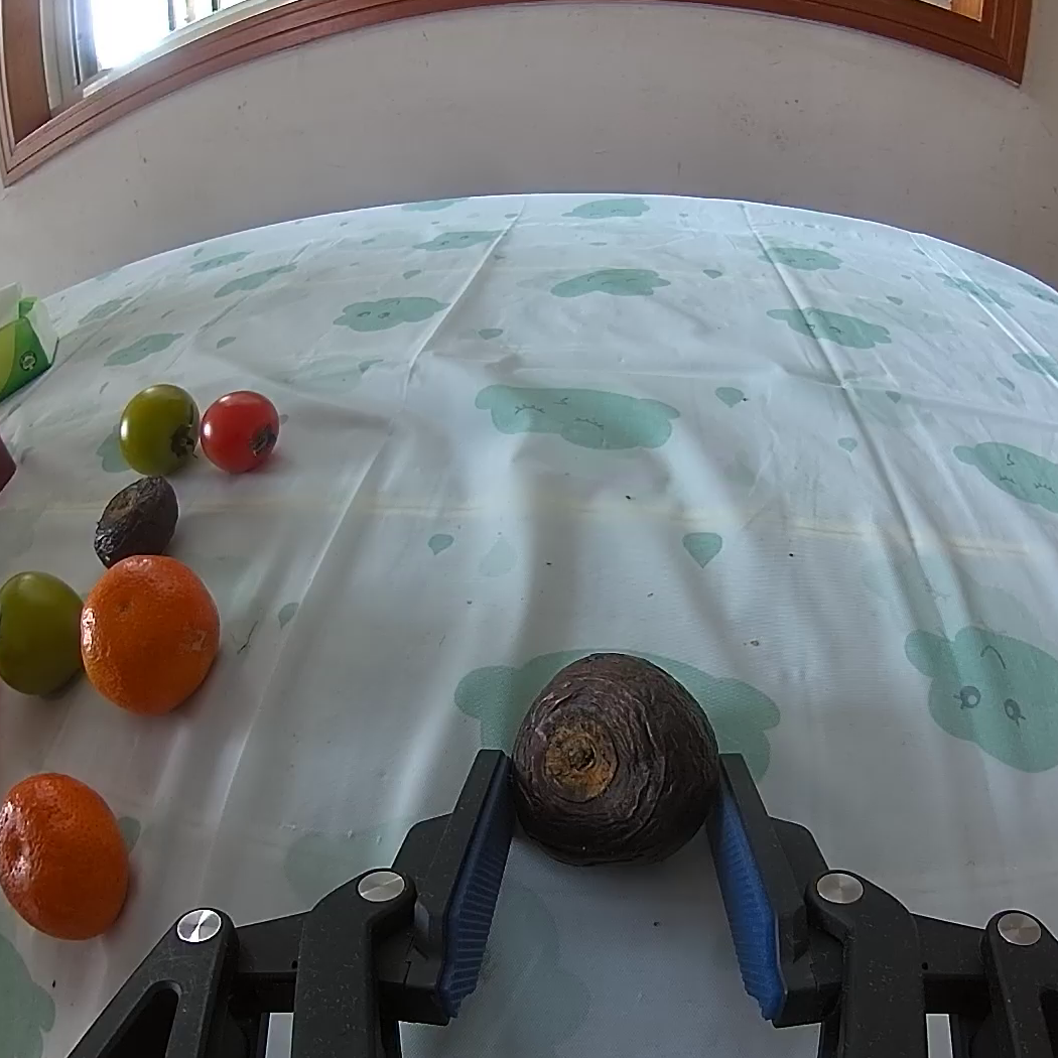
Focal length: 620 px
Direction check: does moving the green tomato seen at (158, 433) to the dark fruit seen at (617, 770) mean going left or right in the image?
right

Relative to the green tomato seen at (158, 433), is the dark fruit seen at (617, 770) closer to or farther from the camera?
closer

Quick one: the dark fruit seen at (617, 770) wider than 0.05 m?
nope

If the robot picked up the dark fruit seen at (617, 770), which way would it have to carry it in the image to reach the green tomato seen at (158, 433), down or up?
up

